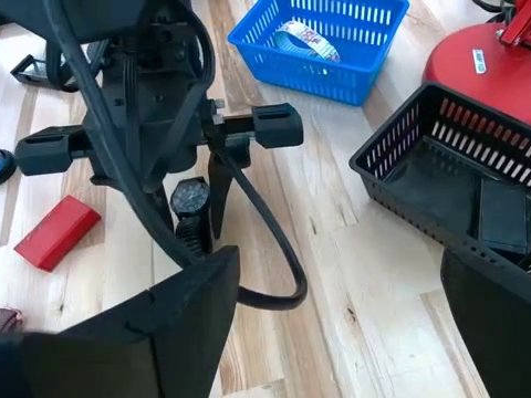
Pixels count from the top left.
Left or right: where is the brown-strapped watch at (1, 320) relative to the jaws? Left.
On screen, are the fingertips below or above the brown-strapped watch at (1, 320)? The fingertips appear above the brown-strapped watch at (1, 320) in the image.
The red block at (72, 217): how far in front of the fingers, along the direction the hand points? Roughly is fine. About 19 cm along the axis.
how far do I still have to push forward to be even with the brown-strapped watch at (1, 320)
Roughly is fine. 12 cm.
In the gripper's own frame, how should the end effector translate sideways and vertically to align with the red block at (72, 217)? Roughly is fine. The gripper should go 22 cm left and 7 cm down.
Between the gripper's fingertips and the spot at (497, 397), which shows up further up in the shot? In the shot, the gripper's fingertips appear further up.
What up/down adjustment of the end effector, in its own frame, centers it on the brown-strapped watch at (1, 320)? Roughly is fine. Go 12 cm down.
